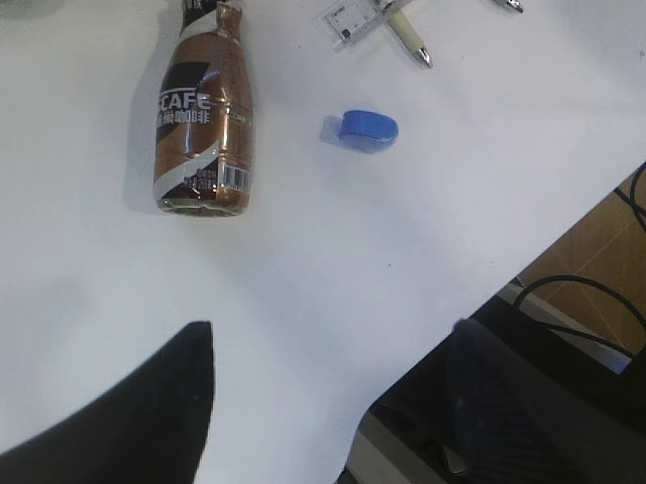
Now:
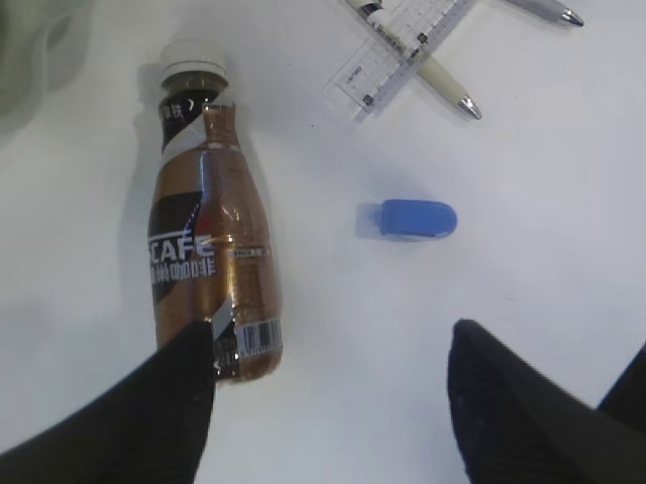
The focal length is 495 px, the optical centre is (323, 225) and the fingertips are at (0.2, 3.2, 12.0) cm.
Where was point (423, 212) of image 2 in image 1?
[374, 121]
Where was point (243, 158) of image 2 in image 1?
[242, 53]
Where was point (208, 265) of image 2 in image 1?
[205, 116]
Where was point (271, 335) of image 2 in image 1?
[243, 181]
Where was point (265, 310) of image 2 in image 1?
[242, 162]
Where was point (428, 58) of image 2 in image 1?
[398, 12]
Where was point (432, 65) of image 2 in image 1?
[400, 17]
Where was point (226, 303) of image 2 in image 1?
[214, 145]
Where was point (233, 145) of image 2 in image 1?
[236, 39]
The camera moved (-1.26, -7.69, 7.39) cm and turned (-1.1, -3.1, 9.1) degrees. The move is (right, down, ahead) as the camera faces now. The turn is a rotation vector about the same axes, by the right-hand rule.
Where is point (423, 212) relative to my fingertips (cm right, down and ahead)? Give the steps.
Same point in image 1: (374, 121)
Lens distortion: small
Corrected for the turn = (374, 121) rotated by (1.1, 3.1, -9.1) degrees = (383, 101)
Disparity in y = 101 - 212 = -111 px
Pixels from centre = 101 - 225 = -124 px
Depth = (focal length * move down - pixels from centre * move ahead) / disparity = (495 * (-7.69) - (-124) * 7.39) / (-111) = (-3806.55 - (-916.36)) / (-111) = -2890.19 / (-111) = 26.0 cm
Right of the camera = (x - centre x) * depth / focal length = (423 - 323) * 26.0 / 495 = 5.3 cm
Down from the camera = (y - centre y) * depth / focal length = (212 - 225) * 26.0 / 495 = -0.7 cm
From the fingertips = (right, down, depth) - fingertips = (5.3, -0.7, 26.0) - (0.2, 3.2, 12.0) = (5.1, -3.9, 14.0) cm
Between the fingers? no
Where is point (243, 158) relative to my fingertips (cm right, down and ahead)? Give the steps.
Same point in image 1: (242, 53)
Lens distortion: small
Corrected for the turn = (242, 53) rotated by (1.1, 3.1, -9.1) degrees = (242, 57)
Disparity in y = 57 - 158 = -101 px
Pixels from centre = 57 - 225 = -168 px
Depth = (focal length * move down - pixels from centre * move ahead) / disparity = (495 * (-7.69) - (-168) * 7.39) / (-101) = (-3806.55 - (-1241.52)) / (-101) = -2565.03 / (-101) = 25.4 cm
Right of the camera = (x - centre x) * depth / focal length = (243 - 323) * 25.4 / 495 = -4.1 cm
Down from the camera = (y - centre y) * depth / focal length = (158 - 225) * 25.4 / 495 = -3.4 cm
From the fingertips = (right, down, depth) - fingertips = (-4.1, -3.4, 25.4) - (0.2, 3.2, 12.0) = (-4.3, -6.6, 13.4) cm
Between the fingers? no
